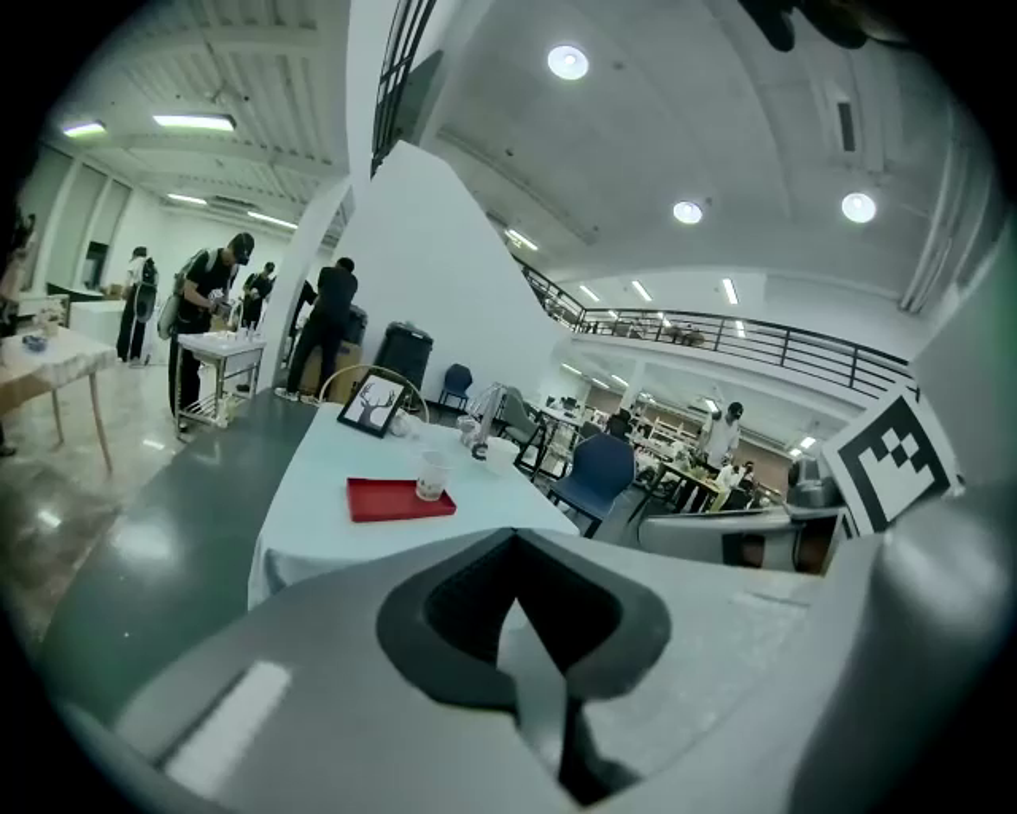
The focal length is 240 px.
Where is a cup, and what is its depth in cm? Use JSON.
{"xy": [436, 471], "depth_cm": 44.3}
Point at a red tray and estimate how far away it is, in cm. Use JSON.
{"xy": [372, 501], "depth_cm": 38.3}
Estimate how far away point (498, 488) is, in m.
0.629
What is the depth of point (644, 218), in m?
3.582
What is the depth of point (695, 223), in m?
3.023
